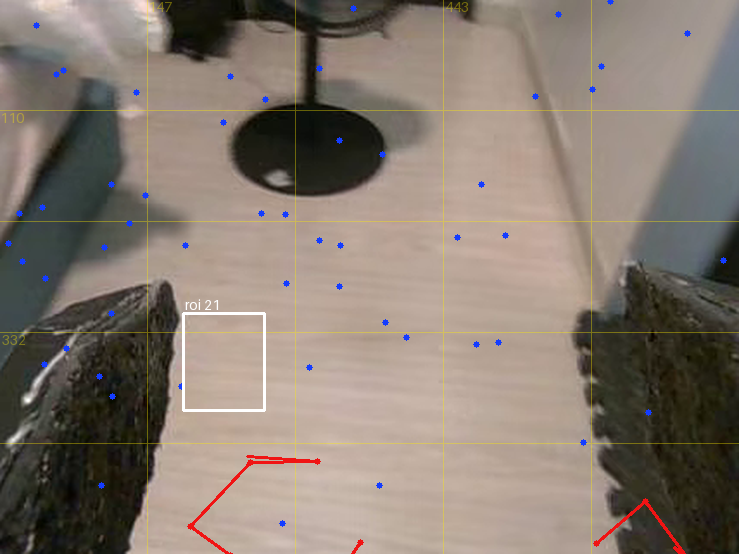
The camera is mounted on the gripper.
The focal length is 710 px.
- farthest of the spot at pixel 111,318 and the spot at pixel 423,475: the spot at pixel 423,475
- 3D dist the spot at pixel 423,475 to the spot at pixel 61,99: 729 mm
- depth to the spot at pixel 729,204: 979 mm
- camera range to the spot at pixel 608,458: 955 mm
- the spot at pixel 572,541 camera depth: 886 mm
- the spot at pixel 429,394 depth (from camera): 1017 mm
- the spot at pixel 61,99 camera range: 982 mm
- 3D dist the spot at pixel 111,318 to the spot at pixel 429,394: 953 mm
